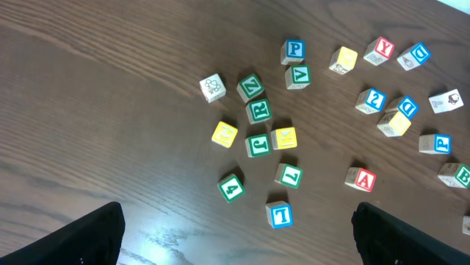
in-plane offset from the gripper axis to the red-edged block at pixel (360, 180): right 192 mm and down 156 mm
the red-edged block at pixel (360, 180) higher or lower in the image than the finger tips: higher
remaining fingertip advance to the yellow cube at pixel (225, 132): 244 mm
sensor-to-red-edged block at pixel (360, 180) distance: 368 mm
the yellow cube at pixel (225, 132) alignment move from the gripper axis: left 16 mm and down 82 mm
